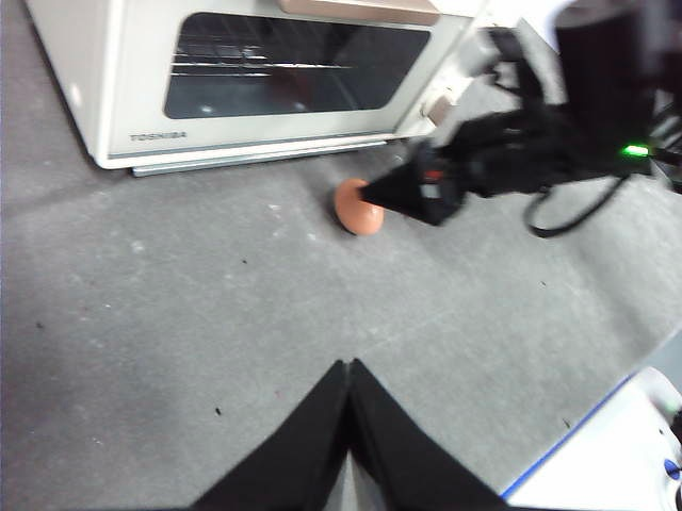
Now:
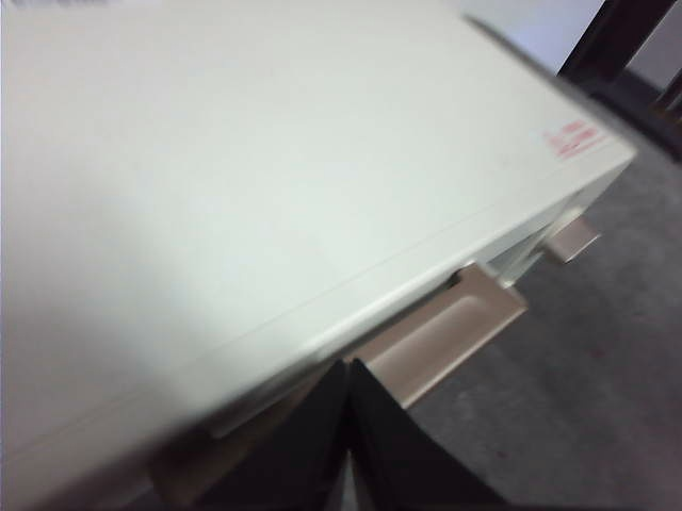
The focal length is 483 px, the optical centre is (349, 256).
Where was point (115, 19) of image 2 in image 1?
out of view
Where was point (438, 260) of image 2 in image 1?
out of view
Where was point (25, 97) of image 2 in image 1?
out of view
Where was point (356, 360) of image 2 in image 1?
on the gripper
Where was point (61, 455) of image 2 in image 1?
out of view
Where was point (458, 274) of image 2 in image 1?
out of view
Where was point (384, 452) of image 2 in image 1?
on the gripper
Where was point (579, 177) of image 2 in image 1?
out of view
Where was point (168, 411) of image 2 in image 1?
out of view
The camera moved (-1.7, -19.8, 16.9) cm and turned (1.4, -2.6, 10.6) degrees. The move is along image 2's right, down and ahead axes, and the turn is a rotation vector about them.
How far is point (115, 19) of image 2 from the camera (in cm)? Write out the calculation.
Match in image 1: out of view, so can't triangulate
Estimated depth ≈ 20.4 cm
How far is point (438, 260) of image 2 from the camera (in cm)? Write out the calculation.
Match in image 1: out of view, so can't triangulate
Estimated depth ≈ 17.0 cm
